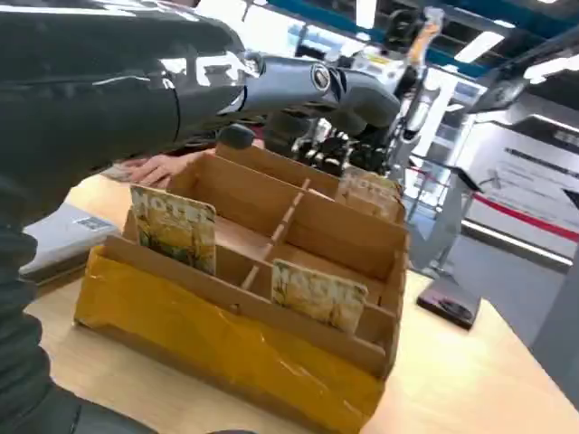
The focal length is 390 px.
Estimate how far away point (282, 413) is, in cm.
23.0
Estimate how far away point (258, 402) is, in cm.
23.3
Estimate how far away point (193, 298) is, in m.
0.231
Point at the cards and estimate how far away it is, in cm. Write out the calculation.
Pixel: (175, 228)
Endpoints: (132, 217), (214, 241)
Apparent size = sqrt((214 - 132)^2 + (241 - 217)^2) = 85 px
Real size: about 5.4 cm
Depth = focal length * real size / apparent size = 390 * 5.4 / 85 = 24.8 cm
